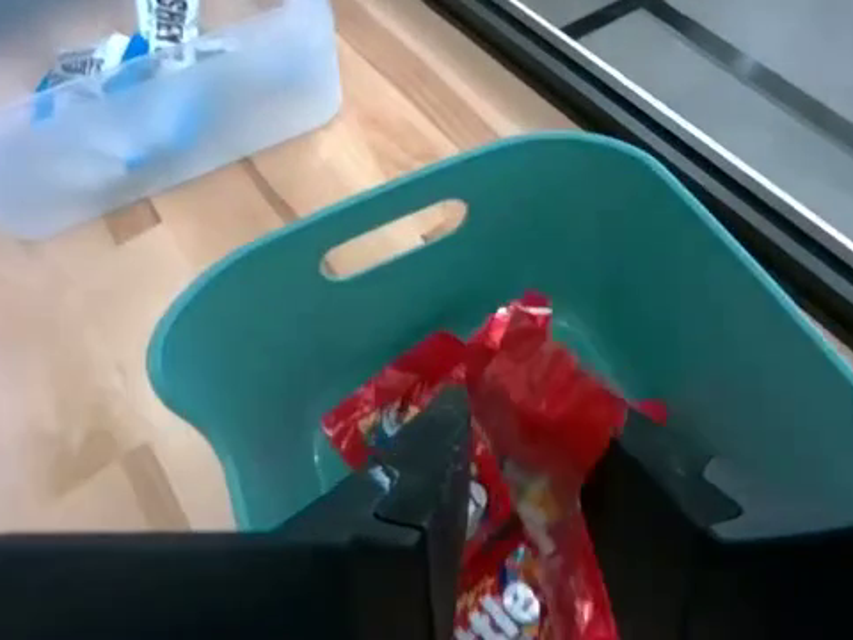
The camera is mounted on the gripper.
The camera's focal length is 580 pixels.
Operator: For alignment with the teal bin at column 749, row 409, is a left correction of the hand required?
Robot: No.
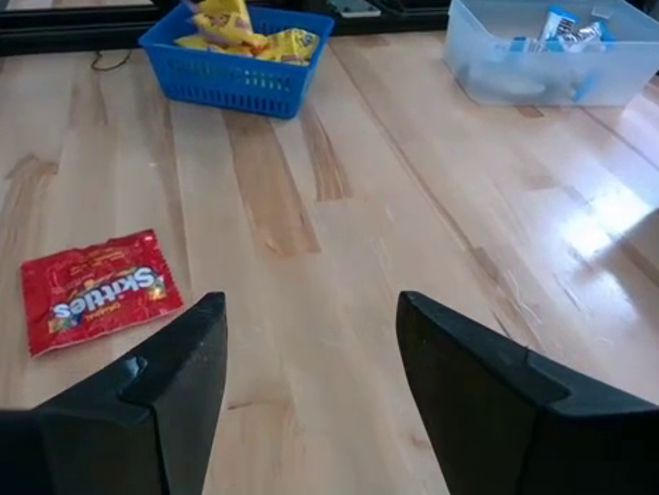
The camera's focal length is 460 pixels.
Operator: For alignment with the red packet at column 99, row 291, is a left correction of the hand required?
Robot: Yes.
